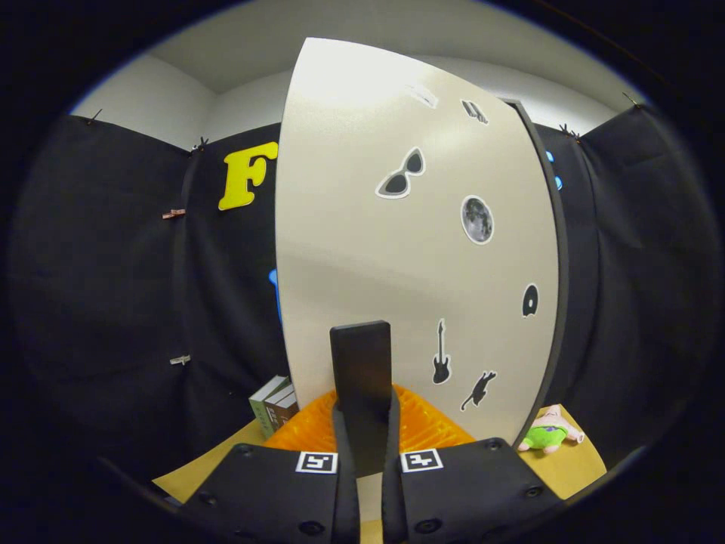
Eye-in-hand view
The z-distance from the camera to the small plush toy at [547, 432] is 361 mm.
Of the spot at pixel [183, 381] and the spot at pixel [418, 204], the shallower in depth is the spot at pixel [418, 204].
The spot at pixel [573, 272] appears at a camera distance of 690 mm.
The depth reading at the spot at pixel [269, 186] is 769 mm.
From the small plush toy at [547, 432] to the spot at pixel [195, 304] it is 1210 mm.
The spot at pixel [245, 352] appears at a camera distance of 760 mm.
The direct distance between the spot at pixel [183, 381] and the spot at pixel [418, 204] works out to 1006 mm.
